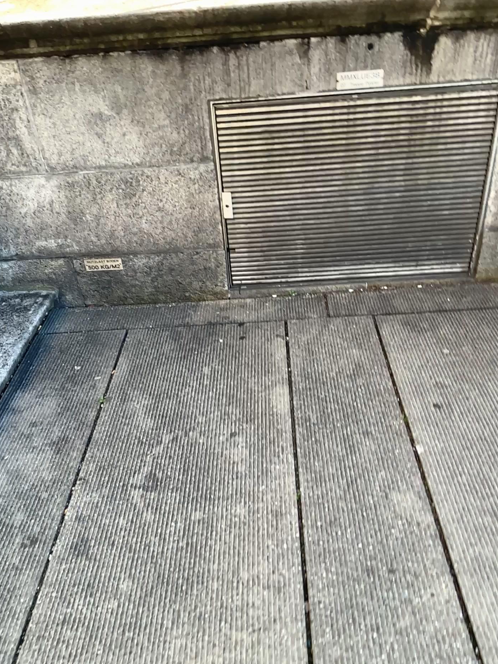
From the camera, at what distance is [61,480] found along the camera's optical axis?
192 centimetres

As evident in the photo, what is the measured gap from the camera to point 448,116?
7.46ft

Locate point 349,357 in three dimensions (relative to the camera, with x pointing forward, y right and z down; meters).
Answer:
(2.37, 0.42, 0.11)

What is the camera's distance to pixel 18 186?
251 cm

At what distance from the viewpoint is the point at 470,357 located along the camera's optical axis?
230cm

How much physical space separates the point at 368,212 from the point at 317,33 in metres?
0.77

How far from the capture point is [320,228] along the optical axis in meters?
2.58

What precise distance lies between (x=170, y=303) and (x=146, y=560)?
1427 mm

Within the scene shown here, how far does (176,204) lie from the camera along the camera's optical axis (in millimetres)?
2534

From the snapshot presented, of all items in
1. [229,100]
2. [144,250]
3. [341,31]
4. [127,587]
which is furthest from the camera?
[144,250]

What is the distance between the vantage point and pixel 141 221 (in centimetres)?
259

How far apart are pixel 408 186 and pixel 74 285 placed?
1.64 metres

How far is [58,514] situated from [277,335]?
3.90 ft

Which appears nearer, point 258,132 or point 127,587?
point 127,587

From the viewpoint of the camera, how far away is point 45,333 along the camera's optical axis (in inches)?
104

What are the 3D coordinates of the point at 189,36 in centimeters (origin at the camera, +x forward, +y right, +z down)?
(208, -22, -109)

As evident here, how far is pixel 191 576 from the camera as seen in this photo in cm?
159

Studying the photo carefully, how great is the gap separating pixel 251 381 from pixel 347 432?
470 mm

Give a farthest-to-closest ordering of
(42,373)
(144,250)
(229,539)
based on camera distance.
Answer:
(144,250) → (42,373) → (229,539)

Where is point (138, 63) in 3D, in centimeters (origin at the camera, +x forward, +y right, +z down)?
(219, -43, -105)

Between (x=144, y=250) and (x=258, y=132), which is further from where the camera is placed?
(x=144, y=250)

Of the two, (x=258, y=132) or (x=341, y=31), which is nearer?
(x=341, y=31)

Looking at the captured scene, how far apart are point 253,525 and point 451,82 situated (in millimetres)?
1807
